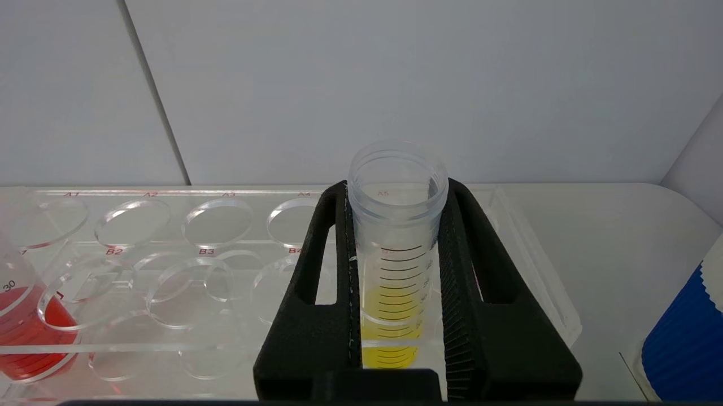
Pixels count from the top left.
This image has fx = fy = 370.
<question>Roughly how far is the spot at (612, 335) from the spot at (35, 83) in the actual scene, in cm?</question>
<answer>It's about 38.6 centimeters.</answer>
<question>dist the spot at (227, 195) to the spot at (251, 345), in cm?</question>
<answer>Best guess: 12.9 centimeters.</answer>
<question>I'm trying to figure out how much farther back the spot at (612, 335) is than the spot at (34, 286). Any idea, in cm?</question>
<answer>That's about 6.3 centimeters.</answer>
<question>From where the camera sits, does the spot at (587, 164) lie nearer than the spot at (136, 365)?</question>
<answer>no</answer>
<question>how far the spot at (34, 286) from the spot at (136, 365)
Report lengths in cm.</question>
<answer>Around 6.1 centimeters.</answer>
